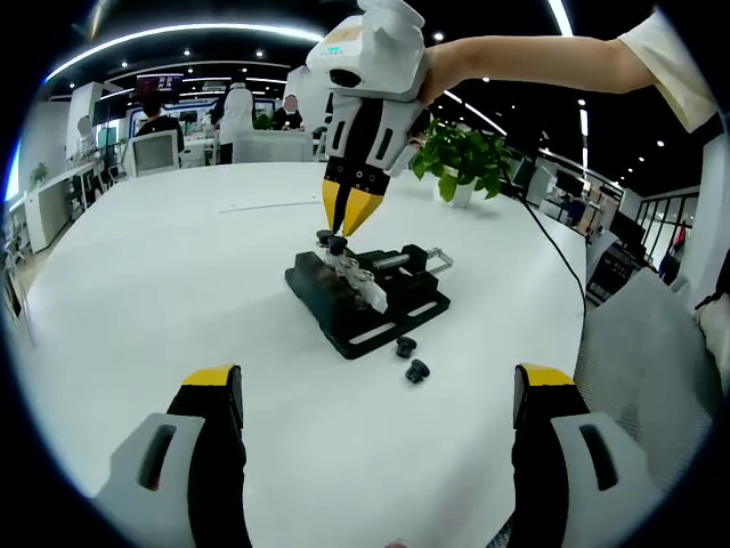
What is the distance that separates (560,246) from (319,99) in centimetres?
503.7

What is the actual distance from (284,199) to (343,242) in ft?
1.23

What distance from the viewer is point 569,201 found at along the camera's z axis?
3.55 meters

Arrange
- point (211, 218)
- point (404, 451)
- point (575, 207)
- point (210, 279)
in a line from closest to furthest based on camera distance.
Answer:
point (404, 451) < point (210, 279) < point (211, 218) < point (575, 207)

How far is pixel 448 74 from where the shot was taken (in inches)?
5.68

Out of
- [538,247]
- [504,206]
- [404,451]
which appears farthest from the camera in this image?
[504,206]

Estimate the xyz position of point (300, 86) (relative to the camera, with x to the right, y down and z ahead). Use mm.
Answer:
(-1582, -3826, 3980)

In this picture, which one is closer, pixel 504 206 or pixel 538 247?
pixel 538 247

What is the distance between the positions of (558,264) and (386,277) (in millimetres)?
569

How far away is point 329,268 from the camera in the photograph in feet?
0.73

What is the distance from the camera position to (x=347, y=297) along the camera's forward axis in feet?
0.64

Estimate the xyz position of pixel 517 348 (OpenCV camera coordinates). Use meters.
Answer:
(0.164, 0.097, 0.229)

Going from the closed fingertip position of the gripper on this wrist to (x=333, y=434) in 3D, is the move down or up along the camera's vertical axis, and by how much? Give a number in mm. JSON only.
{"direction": "down", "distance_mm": 54}

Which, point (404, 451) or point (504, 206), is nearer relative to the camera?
point (404, 451)

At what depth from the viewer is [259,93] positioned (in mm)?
4446

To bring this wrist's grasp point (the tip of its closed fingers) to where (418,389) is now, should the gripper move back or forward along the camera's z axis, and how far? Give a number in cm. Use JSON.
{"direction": "forward", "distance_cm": 5.7}

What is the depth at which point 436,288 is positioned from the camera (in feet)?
0.95

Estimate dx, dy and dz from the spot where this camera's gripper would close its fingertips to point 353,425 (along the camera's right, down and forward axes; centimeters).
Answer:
(-1.8, 5.1, 2.2)

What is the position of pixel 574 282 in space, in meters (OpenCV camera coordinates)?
(0.497, 0.046, 0.445)

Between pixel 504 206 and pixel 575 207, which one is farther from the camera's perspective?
pixel 575 207

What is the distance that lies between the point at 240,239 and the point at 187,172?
715 mm

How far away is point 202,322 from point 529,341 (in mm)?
360

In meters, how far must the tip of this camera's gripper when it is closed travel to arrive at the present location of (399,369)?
0.08

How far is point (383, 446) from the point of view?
126mm

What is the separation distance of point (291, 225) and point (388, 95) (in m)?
0.30

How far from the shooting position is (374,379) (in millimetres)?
175

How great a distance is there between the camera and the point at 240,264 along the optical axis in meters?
0.27
